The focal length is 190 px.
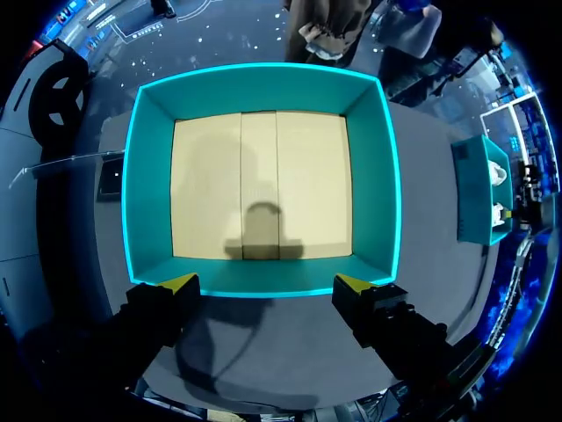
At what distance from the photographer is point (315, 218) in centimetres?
33.6

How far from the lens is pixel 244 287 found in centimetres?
21.3

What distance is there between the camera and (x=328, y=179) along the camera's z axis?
33.5 cm

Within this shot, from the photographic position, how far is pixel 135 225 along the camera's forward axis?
21.4 cm

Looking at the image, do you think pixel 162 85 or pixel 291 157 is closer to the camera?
pixel 162 85

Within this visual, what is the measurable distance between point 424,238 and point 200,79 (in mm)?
568

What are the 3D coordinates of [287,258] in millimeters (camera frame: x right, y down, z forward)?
(23, 89, 334)

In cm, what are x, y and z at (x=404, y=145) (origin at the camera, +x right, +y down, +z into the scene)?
(30.9, -15.5, 34.5)

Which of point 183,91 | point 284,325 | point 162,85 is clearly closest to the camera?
point 162,85

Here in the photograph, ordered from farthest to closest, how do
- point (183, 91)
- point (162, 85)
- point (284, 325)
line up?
1. point (284, 325)
2. point (183, 91)
3. point (162, 85)

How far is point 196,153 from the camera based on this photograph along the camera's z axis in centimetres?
32.4

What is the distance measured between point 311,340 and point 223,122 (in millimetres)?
502

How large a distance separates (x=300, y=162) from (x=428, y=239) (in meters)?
0.382

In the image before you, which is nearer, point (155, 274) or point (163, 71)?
point (155, 274)

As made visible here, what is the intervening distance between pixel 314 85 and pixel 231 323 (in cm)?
47.0

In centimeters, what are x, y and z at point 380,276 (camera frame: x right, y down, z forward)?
(14.5, 9.0, 21.3)

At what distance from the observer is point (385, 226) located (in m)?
0.229

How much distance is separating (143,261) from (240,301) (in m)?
0.201

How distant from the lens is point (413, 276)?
35.2cm

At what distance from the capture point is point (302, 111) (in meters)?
0.326

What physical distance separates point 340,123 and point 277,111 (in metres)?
0.128

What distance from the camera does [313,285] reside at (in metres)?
0.213
